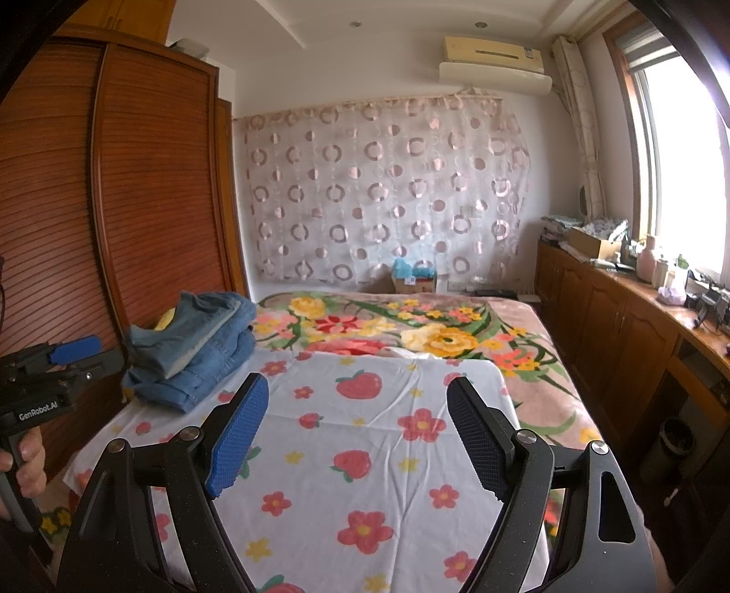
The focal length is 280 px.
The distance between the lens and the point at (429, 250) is 6.8 ft.
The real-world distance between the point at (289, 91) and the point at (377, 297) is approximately 6.0 ft.
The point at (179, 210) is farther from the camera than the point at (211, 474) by 3.1 ft.
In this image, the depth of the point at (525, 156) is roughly 5.3 ft.
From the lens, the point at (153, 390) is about 1.2 ft away.
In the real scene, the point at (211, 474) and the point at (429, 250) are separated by 7.0 ft, point to point.
